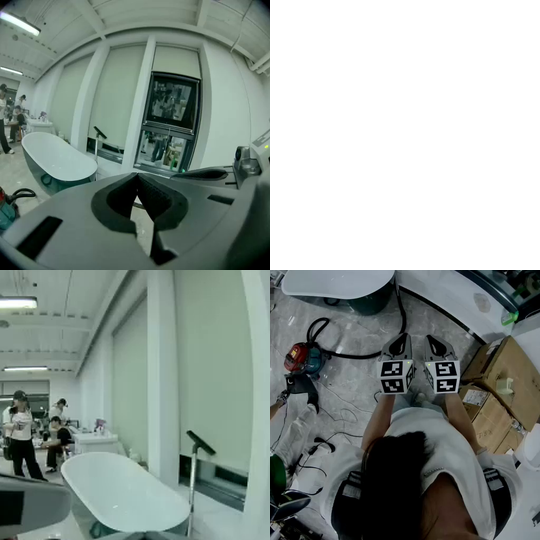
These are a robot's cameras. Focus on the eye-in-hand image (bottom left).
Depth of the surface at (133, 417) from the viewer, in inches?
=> The surface at (133, 417) sits about 91.1 inches away.
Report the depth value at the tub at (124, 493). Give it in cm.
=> I'd say 155.2 centimeters.
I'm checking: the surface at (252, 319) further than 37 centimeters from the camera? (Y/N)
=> Y
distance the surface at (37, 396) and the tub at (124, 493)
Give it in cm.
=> It comes to 539.8 centimeters.
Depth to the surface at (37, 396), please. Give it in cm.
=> Its depth is about 577.0 centimeters.
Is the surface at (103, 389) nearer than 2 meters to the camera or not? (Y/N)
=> N
